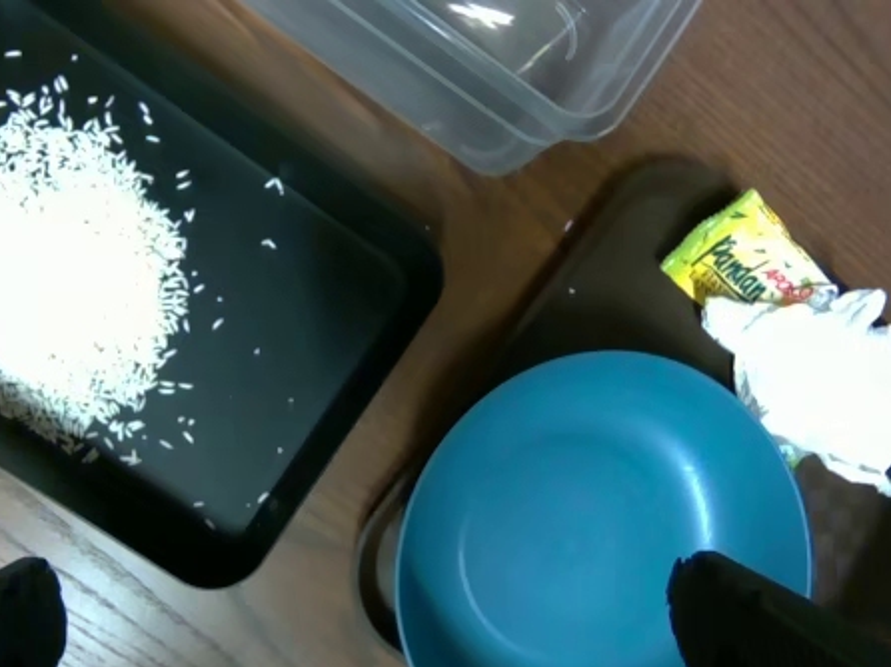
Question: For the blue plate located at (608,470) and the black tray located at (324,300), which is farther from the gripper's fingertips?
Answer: blue plate

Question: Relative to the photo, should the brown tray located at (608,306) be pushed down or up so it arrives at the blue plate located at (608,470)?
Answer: down

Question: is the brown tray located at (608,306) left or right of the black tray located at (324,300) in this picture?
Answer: right

